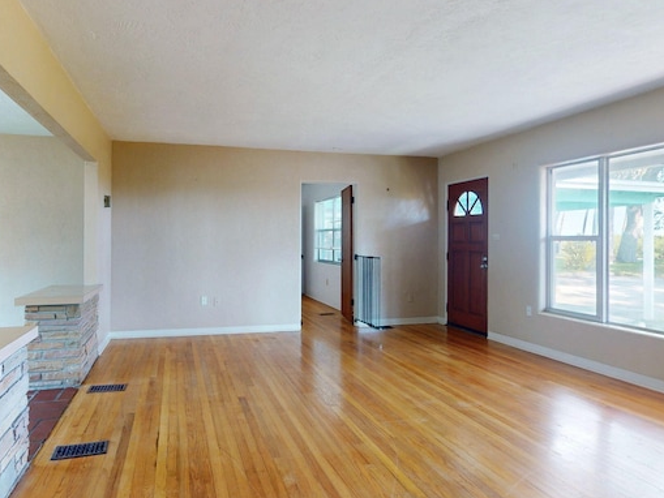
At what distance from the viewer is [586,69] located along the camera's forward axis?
10.6 ft

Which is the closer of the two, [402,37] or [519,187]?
[402,37]

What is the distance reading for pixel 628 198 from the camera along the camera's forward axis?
4.16 meters

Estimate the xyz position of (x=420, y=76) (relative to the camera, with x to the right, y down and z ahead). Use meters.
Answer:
(0.66, -1.32, 3.28)

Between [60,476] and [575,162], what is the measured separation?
5.06 meters

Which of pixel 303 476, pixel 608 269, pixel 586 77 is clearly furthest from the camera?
pixel 608 269

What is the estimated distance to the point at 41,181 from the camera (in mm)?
4735

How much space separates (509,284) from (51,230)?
551cm

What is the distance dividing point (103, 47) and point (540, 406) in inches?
158

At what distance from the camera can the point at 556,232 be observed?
4.89 m

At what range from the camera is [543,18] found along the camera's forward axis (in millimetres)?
2465

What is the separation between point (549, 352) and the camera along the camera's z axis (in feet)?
15.9

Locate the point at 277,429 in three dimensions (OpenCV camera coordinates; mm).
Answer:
(-371, 1193, 2847)

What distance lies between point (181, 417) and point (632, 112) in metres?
4.50

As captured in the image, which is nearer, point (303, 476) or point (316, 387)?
point (303, 476)

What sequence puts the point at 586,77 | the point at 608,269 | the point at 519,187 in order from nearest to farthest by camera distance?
the point at 586,77
the point at 608,269
the point at 519,187

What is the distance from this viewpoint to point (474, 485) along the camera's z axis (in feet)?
7.49

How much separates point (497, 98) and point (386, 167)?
272 centimetres

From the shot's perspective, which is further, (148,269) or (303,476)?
(148,269)

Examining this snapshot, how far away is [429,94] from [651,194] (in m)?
2.14

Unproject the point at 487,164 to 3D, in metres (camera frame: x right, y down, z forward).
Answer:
(2.01, -1.11, 5.75)

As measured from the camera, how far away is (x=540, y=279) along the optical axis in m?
4.99

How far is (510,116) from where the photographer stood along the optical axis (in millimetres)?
4477
